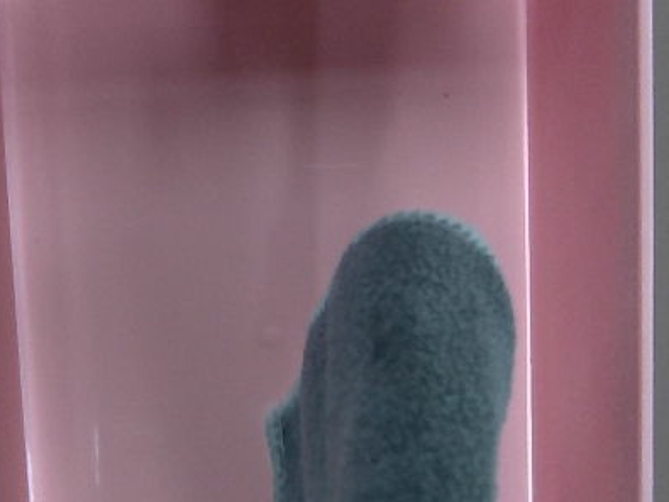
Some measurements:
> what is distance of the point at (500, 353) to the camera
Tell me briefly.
About 182 mm from the camera.
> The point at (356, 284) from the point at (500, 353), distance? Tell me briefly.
37 mm
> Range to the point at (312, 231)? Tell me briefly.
333 mm.
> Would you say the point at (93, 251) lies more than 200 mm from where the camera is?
yes
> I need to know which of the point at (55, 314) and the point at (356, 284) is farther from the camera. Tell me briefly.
That would be the point at (55, 314).
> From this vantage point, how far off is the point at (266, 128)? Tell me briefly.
Looks like 329 mm.
